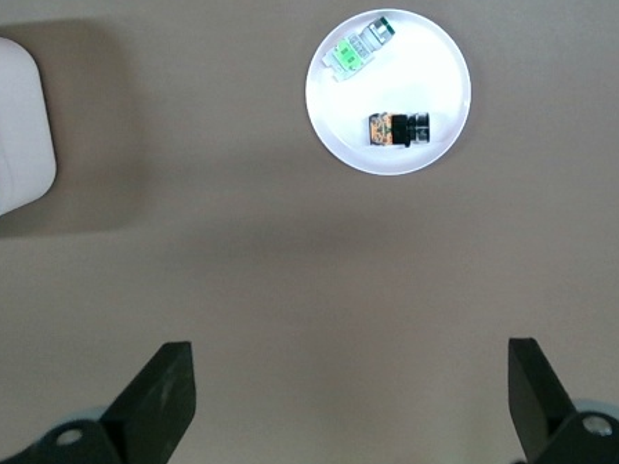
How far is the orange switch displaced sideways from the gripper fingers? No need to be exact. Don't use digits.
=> One inch to the right.
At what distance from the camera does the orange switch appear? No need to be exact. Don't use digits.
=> Twenty-four inches.
